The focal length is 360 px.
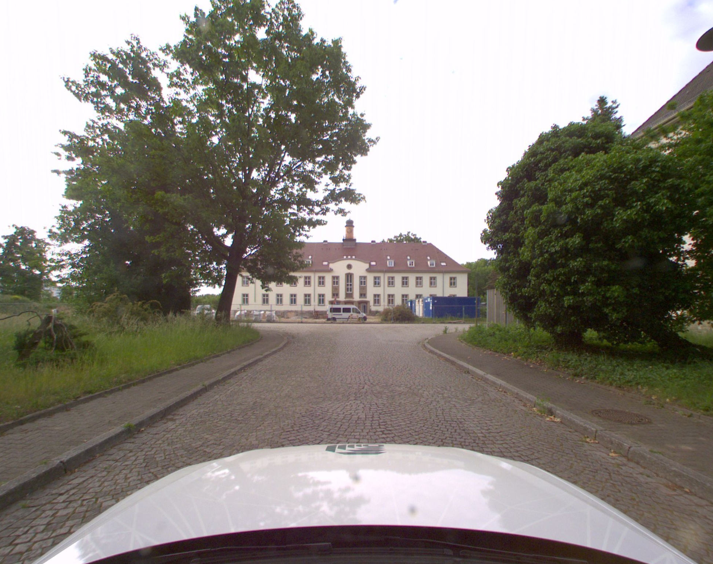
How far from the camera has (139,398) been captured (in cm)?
576

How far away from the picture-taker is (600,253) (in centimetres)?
819

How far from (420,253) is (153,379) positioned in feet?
250

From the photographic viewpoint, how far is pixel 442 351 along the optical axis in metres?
12.8

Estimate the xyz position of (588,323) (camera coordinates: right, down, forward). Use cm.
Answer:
(564, 102, 872)

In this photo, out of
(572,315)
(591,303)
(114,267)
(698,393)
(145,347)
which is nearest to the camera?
(698,393)

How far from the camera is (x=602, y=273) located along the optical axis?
792 cm

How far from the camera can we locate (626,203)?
7841mm

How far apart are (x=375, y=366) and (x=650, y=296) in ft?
21.3

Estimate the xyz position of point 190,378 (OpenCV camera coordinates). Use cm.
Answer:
(-362, 208, 756)

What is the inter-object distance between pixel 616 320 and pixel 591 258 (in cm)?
144

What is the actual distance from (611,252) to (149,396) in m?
9.77

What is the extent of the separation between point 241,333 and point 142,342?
6.69 m

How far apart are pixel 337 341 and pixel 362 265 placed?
59303mm

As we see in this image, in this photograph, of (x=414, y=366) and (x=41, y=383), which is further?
(x=414, y=366)

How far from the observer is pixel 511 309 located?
11267 mm

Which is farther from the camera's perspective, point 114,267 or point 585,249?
point 114,267

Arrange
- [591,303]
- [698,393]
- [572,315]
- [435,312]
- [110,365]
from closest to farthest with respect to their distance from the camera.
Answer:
[698,393] → [110,365] → [591,303] → [572,315] → [435,312]

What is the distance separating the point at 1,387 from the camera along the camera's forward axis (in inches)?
210

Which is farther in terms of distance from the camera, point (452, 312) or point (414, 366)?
point (452, 312)

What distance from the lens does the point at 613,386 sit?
261 inches

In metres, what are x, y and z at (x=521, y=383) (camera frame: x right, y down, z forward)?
(3.41, 2.08, 7.32)

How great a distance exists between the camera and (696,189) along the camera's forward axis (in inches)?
279
